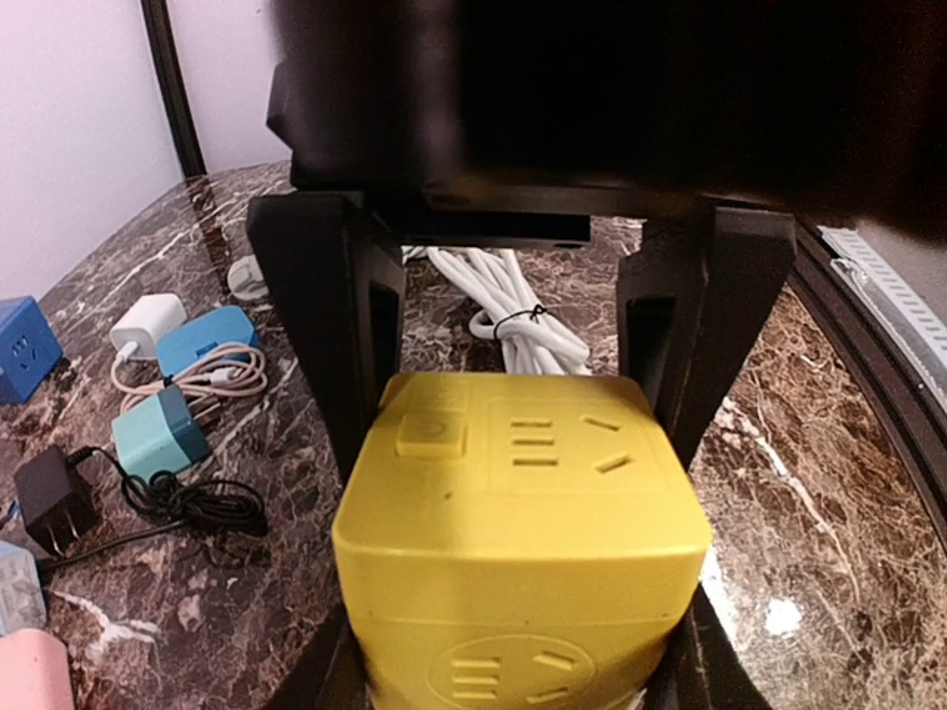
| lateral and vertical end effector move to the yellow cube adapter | 0.006 meters to the right; 0.035 meters up. |
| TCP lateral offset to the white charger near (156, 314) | 0.212 meters to the left. |
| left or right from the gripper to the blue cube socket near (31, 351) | Left. |
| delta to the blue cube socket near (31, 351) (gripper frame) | 0.326 meters to the left; 0.025 meters down; 0.199 meters forward. |
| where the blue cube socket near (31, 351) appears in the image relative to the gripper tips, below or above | Above. |
